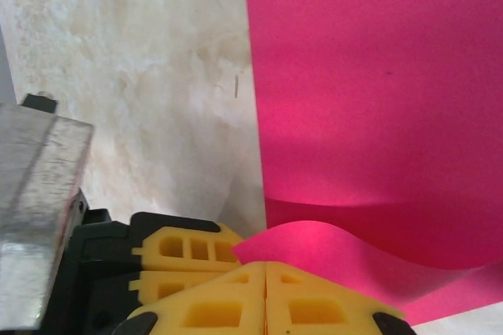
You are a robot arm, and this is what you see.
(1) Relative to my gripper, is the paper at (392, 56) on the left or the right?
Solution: right
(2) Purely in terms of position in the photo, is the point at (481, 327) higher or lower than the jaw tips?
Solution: lower
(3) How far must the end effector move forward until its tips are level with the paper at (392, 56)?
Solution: 31 mm
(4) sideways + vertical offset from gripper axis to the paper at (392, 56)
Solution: 37 mm to the right / 56 mm up
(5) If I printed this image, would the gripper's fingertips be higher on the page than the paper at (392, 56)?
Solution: no
